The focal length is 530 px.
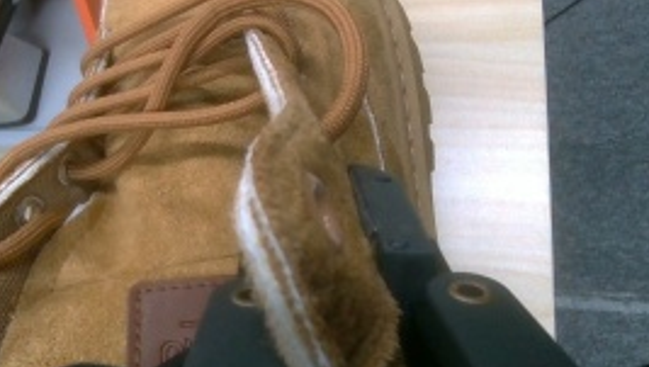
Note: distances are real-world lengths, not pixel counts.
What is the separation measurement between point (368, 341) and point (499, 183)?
0.212 metres

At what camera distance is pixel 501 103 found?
0.275 meters

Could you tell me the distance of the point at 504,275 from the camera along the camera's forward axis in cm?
25.7

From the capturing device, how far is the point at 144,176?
15.1 centimetres

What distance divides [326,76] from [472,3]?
6.78 inches

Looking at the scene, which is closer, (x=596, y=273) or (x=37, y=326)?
(x=37, y=326)

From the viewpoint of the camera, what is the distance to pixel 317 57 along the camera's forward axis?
15.5cm

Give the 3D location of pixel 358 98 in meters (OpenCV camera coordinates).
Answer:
(0.008, -0.020, 0.128)

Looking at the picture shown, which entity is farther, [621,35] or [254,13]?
[621,35]

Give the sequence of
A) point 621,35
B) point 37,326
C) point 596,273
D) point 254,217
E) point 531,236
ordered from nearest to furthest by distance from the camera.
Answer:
point 254,217 < point 37,326 < point 531,236 < point 596,273 < point 621,35

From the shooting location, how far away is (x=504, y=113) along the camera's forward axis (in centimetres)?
27.4

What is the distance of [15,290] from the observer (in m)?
0.130

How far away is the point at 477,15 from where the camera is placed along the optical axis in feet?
0.940

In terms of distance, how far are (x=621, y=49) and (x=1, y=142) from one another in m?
0.949

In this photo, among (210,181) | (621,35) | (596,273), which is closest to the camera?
(210,181)

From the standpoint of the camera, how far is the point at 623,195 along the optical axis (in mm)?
871

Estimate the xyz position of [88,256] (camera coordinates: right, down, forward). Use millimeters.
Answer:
(-64, 20, 139)

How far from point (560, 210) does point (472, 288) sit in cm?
87.3

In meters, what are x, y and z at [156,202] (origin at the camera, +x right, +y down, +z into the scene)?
(-0.047, 0.005, 0.145)

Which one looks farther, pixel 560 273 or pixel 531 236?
pixel 560 273

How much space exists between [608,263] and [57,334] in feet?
2.925

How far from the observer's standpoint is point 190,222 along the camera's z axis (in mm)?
139

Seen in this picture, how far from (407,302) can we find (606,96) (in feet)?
3.137
